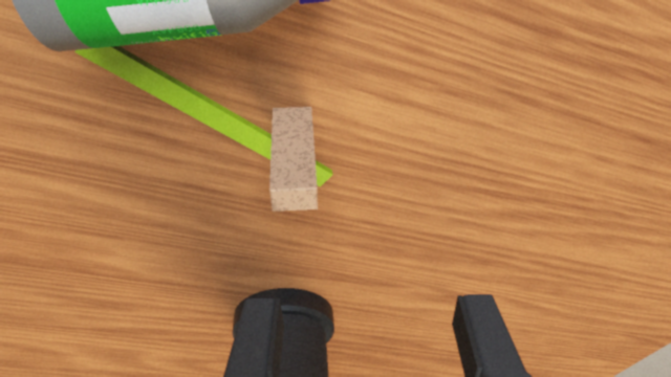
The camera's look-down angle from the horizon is 46°.
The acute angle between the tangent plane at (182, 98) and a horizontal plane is 0°.
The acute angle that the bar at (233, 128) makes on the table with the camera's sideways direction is 40°.
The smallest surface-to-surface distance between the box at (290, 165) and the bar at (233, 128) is 0.005 m.
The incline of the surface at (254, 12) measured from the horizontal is 37°.
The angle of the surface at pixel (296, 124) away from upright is 0°.
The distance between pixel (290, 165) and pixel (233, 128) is 0.059 m.
